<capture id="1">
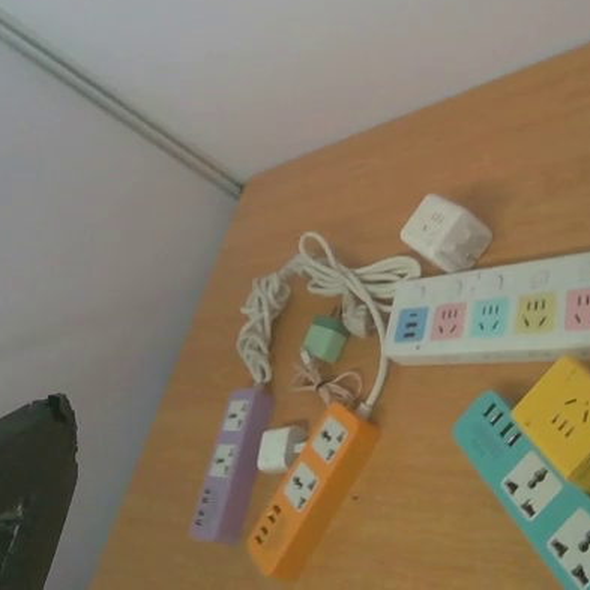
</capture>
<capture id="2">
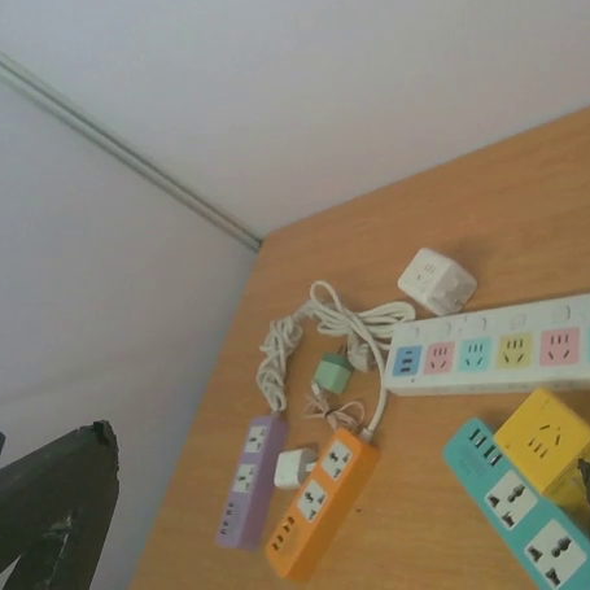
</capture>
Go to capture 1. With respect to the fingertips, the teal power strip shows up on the right side of the frame.
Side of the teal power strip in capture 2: right.
